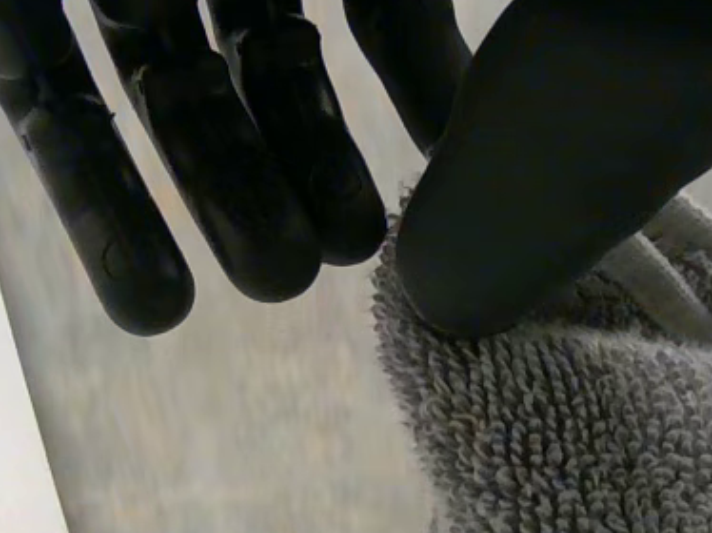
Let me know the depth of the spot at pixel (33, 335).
Somewhere near 70.9 centimeters.
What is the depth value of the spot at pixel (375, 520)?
Maybe 71.1 centimeters.
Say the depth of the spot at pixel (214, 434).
It's about 71.0 centimeters away.
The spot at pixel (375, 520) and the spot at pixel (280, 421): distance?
About 13.4 centimeters apart.
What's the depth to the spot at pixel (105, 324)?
It's 70.8 centimeters away.
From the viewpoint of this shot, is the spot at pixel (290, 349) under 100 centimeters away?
yes
